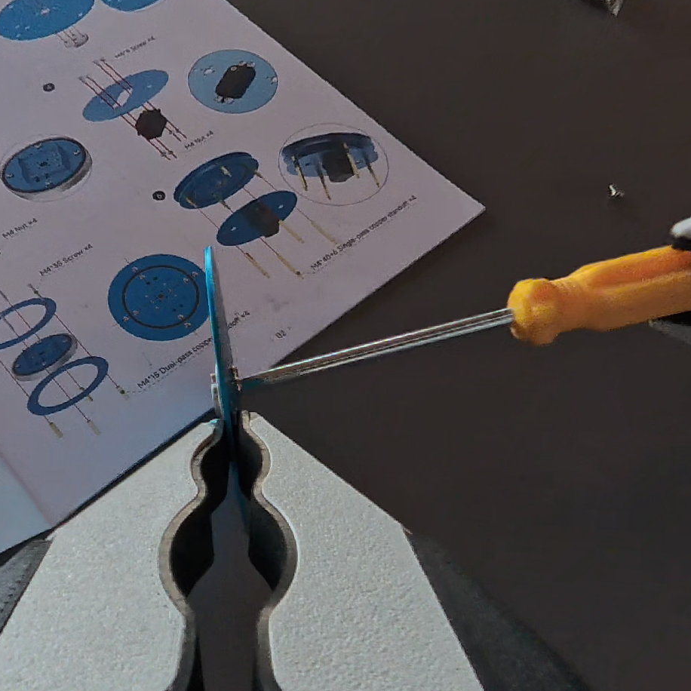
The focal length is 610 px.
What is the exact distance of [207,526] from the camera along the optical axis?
97mm

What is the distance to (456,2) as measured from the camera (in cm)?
35.4

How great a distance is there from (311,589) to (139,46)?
0.29 metres

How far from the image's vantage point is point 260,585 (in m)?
0.18

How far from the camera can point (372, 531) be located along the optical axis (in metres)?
0.10

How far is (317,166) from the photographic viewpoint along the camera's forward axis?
0.28 meters

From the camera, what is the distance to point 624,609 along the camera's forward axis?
0.645ft

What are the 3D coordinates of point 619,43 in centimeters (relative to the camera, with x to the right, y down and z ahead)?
(12.1, -13.2, 35.4)

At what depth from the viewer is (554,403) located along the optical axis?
235 mm

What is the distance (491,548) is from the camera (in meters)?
0.20

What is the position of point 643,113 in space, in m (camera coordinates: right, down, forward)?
(0.126, -0.094, 0.329)

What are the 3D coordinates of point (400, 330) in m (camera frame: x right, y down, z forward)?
(0.018, -0.001, 0.242)

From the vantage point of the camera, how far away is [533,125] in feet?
1.03
